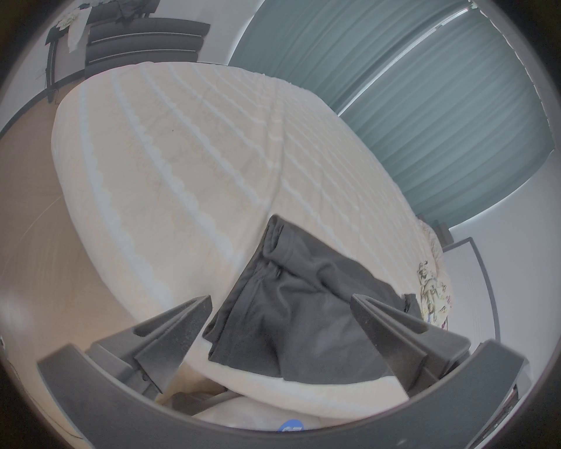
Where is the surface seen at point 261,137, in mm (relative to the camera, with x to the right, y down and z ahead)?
(-36, -175, 278)

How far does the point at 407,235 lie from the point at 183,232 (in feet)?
2.876

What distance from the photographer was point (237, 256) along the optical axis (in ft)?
0.514

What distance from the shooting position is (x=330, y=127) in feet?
2.111

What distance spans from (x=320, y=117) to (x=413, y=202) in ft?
4.964

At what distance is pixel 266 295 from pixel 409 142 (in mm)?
1780

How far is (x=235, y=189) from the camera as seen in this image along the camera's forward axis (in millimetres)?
193

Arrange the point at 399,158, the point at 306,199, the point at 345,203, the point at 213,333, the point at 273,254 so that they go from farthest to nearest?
the point at 399,158 > the point at 345,203 > the point at 306,199 > the point at 273,254 > the point at 213,333

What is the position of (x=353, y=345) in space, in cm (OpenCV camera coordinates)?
(10.4, 16.8, 16.3)

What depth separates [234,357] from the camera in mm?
101

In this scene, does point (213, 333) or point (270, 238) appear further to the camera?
point (270, 238)

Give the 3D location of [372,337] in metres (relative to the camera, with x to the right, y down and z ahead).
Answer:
(0.049, 0.059, 0.060)

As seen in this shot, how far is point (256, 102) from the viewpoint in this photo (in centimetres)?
35.1

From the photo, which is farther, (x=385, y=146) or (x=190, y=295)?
(x=385, y=146)

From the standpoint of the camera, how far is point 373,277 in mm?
259

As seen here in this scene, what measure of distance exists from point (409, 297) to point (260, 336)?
442mm

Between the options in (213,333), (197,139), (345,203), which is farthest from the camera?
(345,203)

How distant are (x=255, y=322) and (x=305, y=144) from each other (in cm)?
40.2

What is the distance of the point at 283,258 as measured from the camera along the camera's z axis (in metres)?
0.169

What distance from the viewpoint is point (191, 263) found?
5.04 inches

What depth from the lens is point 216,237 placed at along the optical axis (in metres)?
0.153

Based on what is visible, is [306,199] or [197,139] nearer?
[197,139]

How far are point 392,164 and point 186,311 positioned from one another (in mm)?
1832
